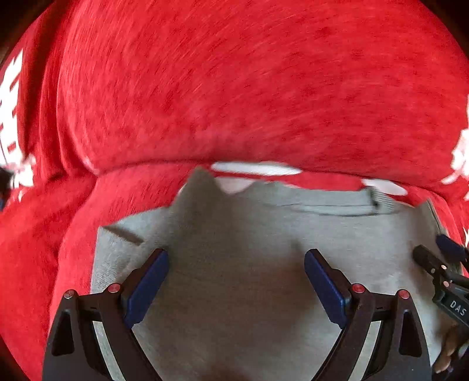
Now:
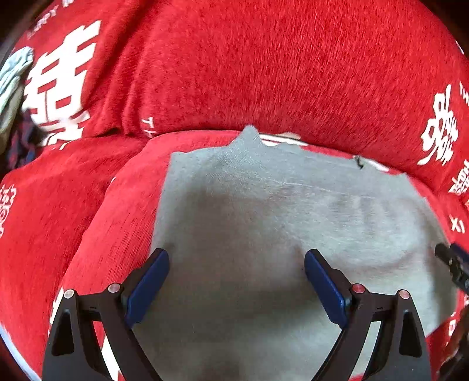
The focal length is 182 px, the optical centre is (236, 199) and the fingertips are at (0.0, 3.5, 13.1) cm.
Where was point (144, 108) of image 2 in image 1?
[77, 149]
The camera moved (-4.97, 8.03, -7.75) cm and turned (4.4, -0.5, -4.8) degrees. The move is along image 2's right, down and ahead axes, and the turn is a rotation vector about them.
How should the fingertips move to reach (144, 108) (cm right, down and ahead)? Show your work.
In image 1: (77, 149)
Lens distortion: too large to triangulate
Depth by eye ≈ 24.7 cm
Right of the camera ≈ -15.2 cm
Down from the camera ≈ -15.2 cm
Offset = (right, down, depth) - fingertips = (-15.2, -15.2, 24.7) - (0.0, 3.5, 13.1) = (-15.2, -18.7, 11.6) cm
Between the fingers? no
